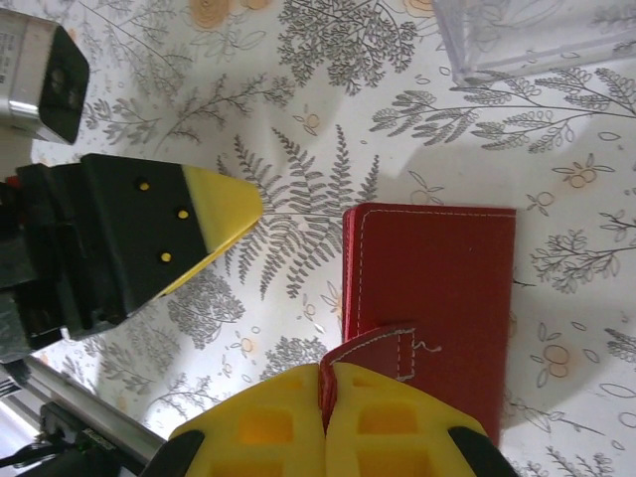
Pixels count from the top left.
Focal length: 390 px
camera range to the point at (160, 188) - 14.5 centimetres
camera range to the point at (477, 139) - 16.9 centimetres
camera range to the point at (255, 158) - 23.5 centimetres
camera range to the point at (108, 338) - 33.6 centimetres
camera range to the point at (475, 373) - 16.0 centimetres
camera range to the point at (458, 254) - 15.7 centimetres
